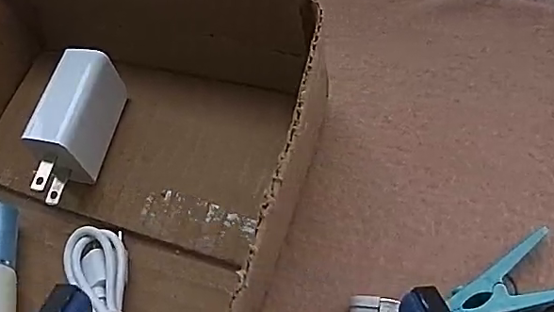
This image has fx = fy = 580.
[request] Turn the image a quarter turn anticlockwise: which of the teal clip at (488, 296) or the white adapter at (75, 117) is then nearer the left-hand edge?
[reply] The white adapter.
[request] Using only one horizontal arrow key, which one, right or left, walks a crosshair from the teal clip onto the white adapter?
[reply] Left.
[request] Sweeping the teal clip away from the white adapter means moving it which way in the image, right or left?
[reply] Right.
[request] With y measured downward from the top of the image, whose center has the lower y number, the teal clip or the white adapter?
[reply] The white adapter.
